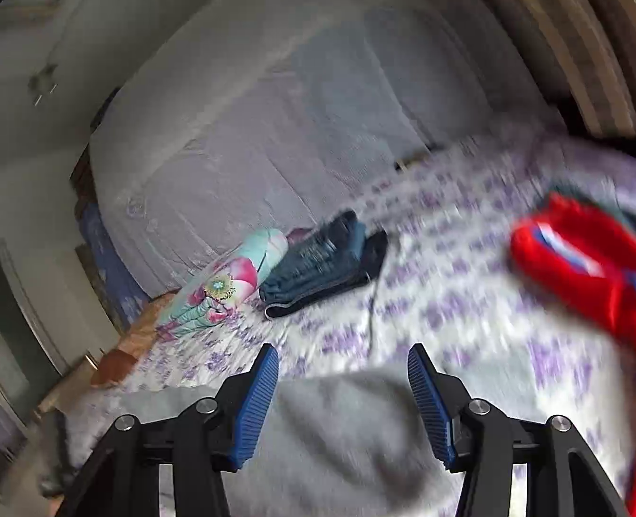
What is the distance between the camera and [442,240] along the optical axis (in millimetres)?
526

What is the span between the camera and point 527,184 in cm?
49.3

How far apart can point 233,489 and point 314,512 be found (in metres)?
0.093

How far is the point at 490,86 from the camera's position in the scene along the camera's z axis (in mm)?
654

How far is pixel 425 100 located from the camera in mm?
725

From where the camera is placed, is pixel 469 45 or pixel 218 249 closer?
pixel 469 45

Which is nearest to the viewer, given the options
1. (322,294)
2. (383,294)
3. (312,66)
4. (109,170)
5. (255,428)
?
(255,428)

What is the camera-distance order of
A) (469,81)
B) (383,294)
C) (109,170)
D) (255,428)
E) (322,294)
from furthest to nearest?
(109,170) → (469,81) → (322,294) → (383,294) → (255,428)

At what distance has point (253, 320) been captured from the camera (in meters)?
0.683

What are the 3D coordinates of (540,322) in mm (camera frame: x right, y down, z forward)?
(217, 61, 221)

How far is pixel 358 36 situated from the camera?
0.714 metres

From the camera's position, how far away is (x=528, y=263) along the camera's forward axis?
0.282 meters

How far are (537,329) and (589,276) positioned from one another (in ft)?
0.245

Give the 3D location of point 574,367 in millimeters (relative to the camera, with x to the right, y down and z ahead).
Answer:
(205, 85, 155)

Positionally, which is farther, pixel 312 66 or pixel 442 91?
pixel 312 66

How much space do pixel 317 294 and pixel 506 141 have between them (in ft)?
2.050

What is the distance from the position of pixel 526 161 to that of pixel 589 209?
1.220 ft

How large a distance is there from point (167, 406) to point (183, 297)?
0.544 m

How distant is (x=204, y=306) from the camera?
778 millimetres

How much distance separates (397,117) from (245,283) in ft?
2.152

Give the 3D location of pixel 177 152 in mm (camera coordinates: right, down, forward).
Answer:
(-585, -443, 1056)

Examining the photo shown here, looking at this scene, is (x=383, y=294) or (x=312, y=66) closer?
(x=383, y=294)

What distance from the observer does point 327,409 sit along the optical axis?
10.28 inches
